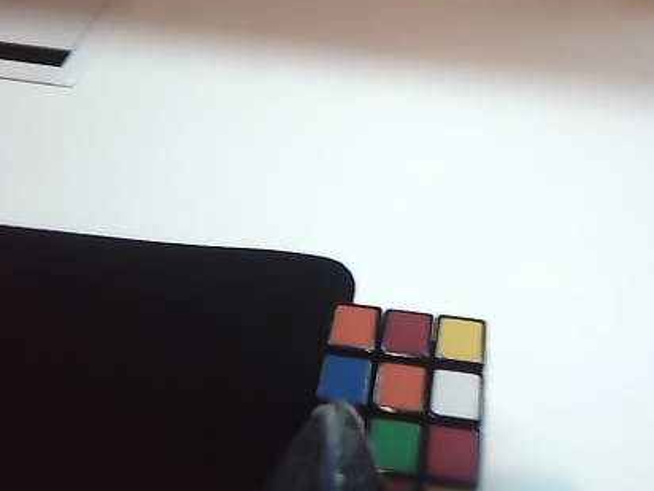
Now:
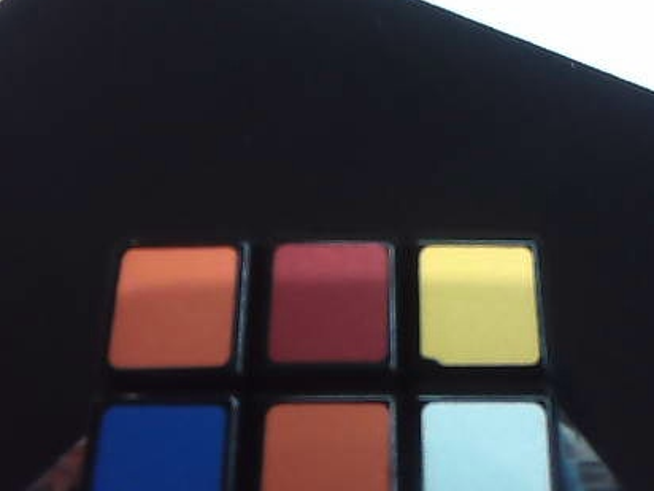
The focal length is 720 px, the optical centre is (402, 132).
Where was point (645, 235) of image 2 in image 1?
out of view
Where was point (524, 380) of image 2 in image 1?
on the gripper
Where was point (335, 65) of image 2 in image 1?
out of view
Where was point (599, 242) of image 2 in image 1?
out of view
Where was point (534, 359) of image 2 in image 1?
moved
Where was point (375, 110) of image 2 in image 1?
out of view
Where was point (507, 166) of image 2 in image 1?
out of view
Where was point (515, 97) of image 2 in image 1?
out of view
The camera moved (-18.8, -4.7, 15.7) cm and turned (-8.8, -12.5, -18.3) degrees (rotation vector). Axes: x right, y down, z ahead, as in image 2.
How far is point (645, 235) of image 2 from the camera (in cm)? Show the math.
Same point in image 1: out of view, so can't triangulate
Estimated depth: about 20.0 cm
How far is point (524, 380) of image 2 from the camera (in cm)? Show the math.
Same point in image 1: it moves with the camera, so can't triangulate
Estimated depth: about 9.0 cm
